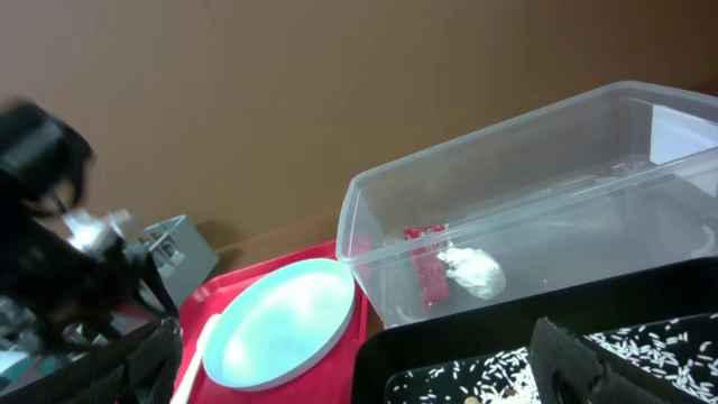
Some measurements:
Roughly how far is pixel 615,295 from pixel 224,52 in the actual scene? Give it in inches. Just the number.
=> 22.3
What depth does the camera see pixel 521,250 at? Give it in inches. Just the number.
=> 10.7
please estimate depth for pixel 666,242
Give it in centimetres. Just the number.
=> 26.6
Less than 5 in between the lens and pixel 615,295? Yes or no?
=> no
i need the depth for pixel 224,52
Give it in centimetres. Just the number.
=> 55.2
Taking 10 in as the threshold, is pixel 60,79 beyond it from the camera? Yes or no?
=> yes
